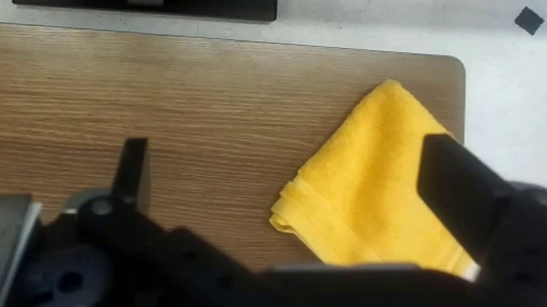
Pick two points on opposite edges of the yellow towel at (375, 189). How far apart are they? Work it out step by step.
Physical span ≈ 18.2 cm
Opposite edges: (324, 144), (464, 269)
Span in the image = √((464 - 324)² + (269 - 144)²) = 188 px
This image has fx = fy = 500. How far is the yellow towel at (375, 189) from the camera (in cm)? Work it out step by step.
Distance = focal length × physical span / span in the image = 500 × 18.2 / 188 = 48.4 cm
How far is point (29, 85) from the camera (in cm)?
46.4
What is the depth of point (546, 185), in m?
1.28
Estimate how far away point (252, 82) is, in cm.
48.5
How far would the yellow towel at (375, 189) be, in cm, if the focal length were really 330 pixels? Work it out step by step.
Distance = focal length × physical span / span in the image = 330 × 18.2 / 188 = 31.9 cm
